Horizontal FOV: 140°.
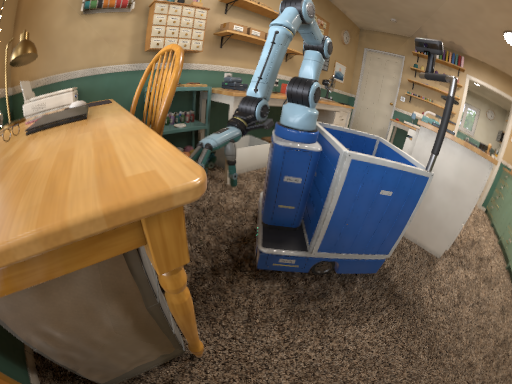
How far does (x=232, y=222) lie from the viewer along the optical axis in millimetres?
1332

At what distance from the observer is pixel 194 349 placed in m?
0.514

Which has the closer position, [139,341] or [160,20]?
[139,341]

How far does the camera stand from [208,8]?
119.3 cm

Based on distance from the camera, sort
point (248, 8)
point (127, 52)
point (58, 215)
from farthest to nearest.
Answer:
point (248, 8) > point (127, 52) > point (58, 215)

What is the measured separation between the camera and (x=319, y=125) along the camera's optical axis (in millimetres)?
1030

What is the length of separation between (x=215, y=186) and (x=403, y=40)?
412.2 cm

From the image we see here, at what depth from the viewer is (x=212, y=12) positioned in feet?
4.456

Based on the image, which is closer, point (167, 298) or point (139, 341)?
point (167, 298)

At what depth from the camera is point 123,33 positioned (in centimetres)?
101.1

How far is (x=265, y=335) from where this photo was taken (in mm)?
713

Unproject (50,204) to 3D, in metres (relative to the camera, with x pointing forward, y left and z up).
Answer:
(0.137, 0.206, -0.013)

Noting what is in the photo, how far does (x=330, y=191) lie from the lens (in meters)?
0.757

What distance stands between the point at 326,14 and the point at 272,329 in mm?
3679

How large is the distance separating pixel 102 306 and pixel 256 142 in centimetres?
208.3

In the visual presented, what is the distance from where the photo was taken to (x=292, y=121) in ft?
2.690

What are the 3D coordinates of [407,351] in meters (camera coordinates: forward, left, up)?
(0.598, -0.723, -0.761)

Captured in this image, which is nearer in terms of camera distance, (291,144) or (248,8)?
(291,144)

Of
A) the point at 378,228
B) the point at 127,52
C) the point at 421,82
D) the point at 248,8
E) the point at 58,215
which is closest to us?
the point at 58,215

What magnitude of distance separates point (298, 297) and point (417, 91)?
12.802ft

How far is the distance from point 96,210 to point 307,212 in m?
0.982

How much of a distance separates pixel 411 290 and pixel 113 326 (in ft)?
4.658

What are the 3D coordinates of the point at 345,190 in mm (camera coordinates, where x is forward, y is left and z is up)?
(735, -336, 6)
